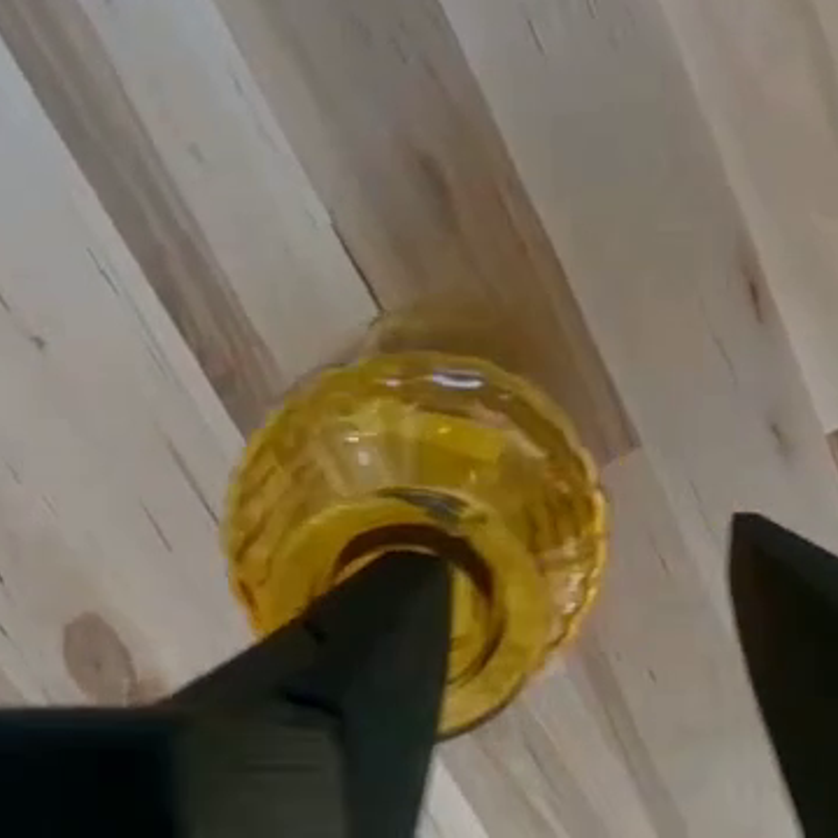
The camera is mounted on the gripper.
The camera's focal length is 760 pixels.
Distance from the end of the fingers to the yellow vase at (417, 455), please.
The gap is 0.029 meters.
